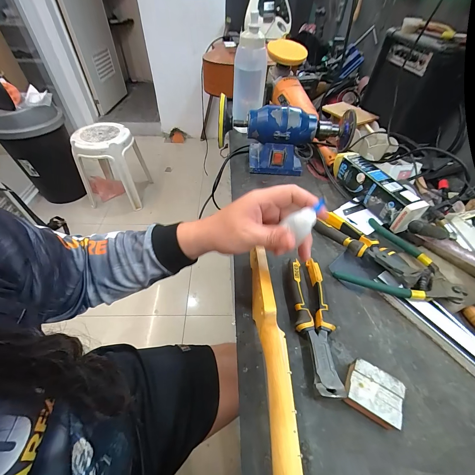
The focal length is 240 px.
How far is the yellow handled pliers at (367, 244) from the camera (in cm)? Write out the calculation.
Opposite edges: (319, 219), (410, 276)
True size parallel to the image plane ≈ 20.0 cm
Size in the image = √((410 - 319)² + (276 - 219)²) = 107 px
Depth = focal length × true size / size in the image = 240 × 20.0 / 107 = 44.9 cm
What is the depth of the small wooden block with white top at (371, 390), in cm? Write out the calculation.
Opposite edges: (356, 359), (400, 430)
True size parallel to the image plane ≈ 10.4 cm
Size in the image = √((400 - 356)² + (430 - 359)²) = 84 px
Depth = focal length × true size / size in the image = 240 × 10.4 / 84 = 29.7 cm
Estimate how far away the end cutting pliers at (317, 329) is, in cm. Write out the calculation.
Opposite edges: (295, 259), (331, 398)
True size parallel to the image plane ≈ 21.6 cm
Size in the image = √((331 - 295)² + (398 - 259)²) = 144 px
Depth = focal length × true size / size in the image = 240 × 21.6 / 144 = 36.0 cm
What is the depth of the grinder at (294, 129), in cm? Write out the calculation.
Opposite edges: (218, 125), (351, 142)
True size parallel to the image plane ≈ 34.5 cm
Size in the image = √((351 - 218)² + (142 - 125)²) = 134 px
Depth = focal length × true size / size in the image = 240 × 34.5 / 134 = 61.8 cm
